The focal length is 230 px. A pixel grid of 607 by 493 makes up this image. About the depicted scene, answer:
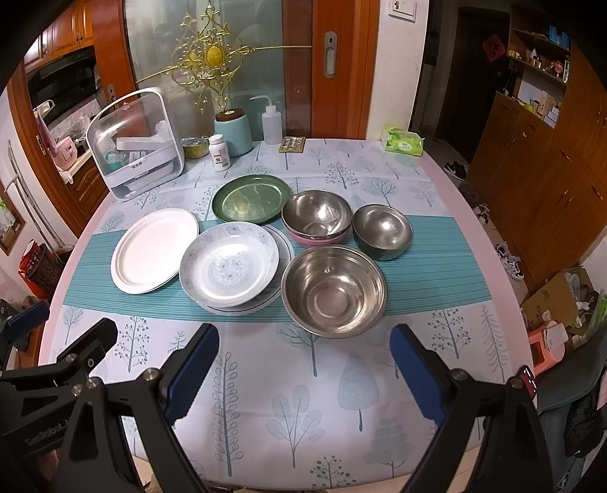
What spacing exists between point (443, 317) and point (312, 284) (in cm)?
23.7

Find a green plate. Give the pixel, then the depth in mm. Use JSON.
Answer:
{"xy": [250, 198], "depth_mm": 507}

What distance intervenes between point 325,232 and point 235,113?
0.471 meters

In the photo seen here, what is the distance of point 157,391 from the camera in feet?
0.207

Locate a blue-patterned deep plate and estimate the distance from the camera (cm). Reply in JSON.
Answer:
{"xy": [230, 264], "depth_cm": 40.7}

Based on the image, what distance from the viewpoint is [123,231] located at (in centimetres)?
46.6

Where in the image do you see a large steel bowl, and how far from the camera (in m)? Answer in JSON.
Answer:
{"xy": [334, 290], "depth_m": 0.374}

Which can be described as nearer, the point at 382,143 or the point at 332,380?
the point at 332,380

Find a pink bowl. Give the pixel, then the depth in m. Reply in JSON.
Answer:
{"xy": [317, 218], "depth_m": 0.423}

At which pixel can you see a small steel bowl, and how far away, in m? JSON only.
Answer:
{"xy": [382, 231], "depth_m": 0.410}

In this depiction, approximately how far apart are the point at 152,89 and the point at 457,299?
0.860 m

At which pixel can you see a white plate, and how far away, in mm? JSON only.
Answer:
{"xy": [152, 250], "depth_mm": 427}

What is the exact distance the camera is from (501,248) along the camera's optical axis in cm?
130.9

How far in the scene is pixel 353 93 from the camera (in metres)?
0.583

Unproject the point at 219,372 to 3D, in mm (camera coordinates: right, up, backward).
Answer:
(-125, -164, -295)

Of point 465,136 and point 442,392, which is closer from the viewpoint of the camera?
point 442,392

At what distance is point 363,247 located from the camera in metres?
0.377

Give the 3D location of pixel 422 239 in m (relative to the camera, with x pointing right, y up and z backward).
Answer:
(0.249, 0.047, -0.445)

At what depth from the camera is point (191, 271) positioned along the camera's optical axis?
38.7 centimetres

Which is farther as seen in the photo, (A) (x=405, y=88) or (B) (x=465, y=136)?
(B) (x=465, y=136)

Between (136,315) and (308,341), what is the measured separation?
12.51 inches

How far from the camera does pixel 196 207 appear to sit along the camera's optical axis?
0.506 metres

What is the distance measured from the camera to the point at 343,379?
29.4cm
